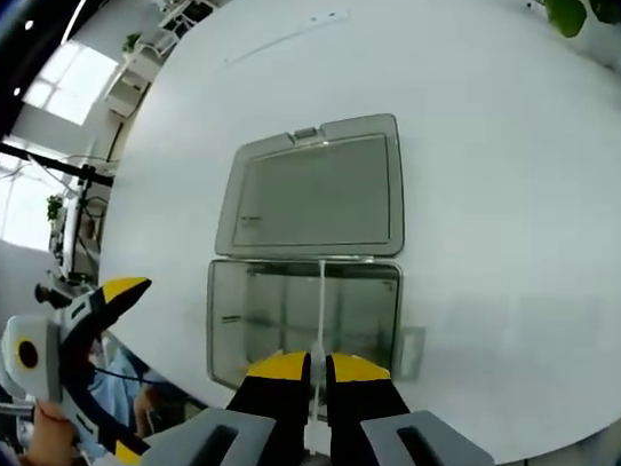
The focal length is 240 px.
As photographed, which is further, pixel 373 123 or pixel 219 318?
pixel 219 318

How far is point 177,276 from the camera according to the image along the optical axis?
0.978 feet

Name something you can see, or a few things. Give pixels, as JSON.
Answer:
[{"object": "clear divider", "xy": [320, 309]}]

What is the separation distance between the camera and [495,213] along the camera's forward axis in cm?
14.8

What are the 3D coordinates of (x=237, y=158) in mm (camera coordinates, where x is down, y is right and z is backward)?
(-78, -77, -238)

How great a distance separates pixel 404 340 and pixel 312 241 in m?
0.098

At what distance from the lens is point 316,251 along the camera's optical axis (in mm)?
180

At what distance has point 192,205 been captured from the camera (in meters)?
0.309

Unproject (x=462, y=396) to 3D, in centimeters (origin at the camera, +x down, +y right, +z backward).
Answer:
(12.6, 11.8, -12.8)

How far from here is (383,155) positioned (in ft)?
0.573

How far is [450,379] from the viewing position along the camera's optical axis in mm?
138

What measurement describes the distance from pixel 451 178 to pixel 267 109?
0.233 meters

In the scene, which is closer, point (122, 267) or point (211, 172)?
point (211, 172)

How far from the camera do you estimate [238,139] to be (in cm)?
29.2

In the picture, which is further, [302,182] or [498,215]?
[302,182]

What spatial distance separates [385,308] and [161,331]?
0.330 meters

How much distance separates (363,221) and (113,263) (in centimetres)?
59.5

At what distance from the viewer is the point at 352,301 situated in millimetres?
187
